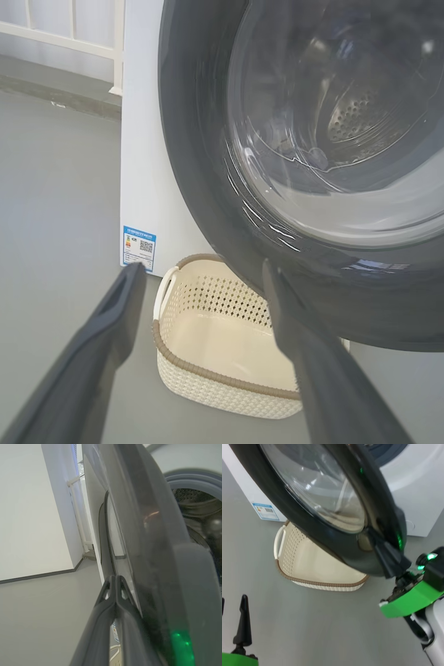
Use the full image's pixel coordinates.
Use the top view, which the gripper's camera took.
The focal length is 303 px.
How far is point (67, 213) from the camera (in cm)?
71.7
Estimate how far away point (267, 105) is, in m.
0.399
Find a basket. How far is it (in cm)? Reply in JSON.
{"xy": [213, 388], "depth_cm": 38.7}
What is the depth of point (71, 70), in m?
1.177
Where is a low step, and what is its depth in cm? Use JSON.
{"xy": [9, 77], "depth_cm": 105.5}
